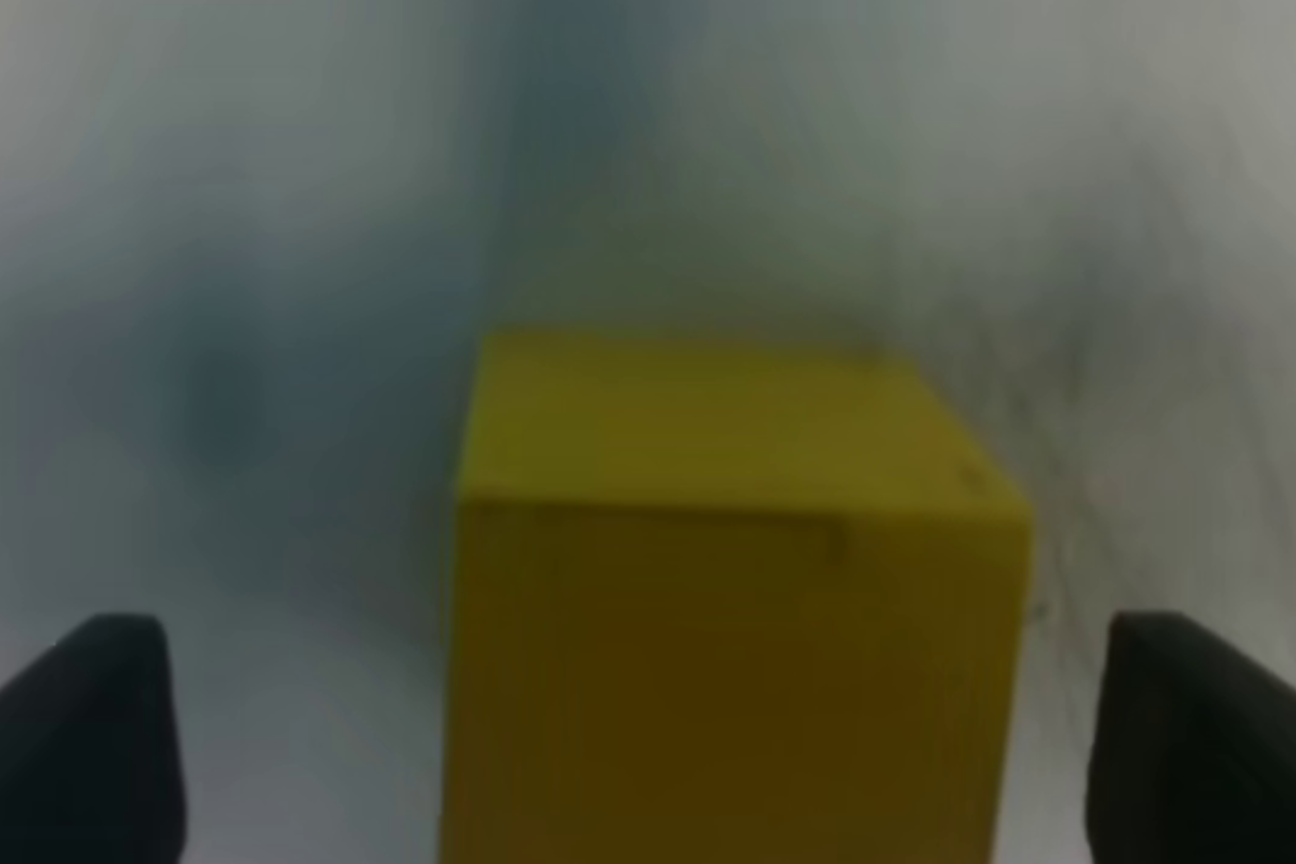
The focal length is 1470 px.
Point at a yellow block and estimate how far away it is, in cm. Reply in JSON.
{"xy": [741, 564], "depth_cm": 11.3}
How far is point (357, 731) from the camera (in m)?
0.170
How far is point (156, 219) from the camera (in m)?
0.156
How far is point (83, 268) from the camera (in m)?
0.157
